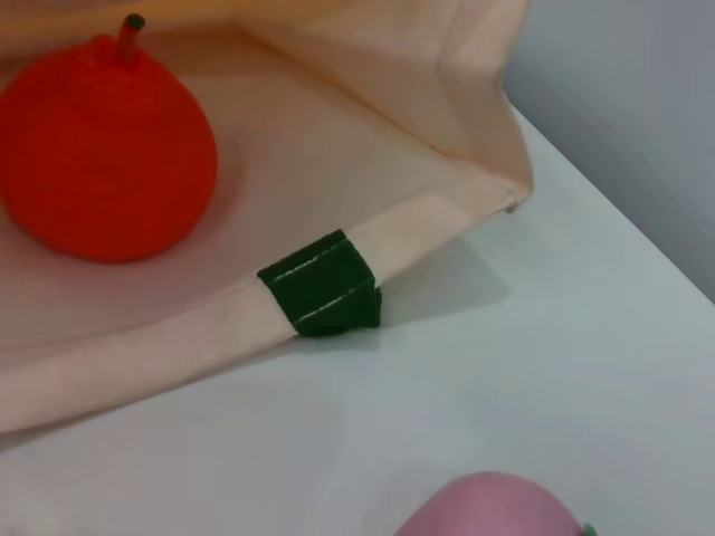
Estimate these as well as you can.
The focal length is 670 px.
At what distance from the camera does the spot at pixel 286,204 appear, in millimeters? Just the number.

308

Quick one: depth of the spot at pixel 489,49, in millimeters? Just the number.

278

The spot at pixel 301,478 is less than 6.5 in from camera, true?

No

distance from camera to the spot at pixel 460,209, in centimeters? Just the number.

30.3

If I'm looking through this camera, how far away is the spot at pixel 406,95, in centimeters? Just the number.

32.6

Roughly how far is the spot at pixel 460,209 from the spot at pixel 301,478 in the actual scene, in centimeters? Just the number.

14.2

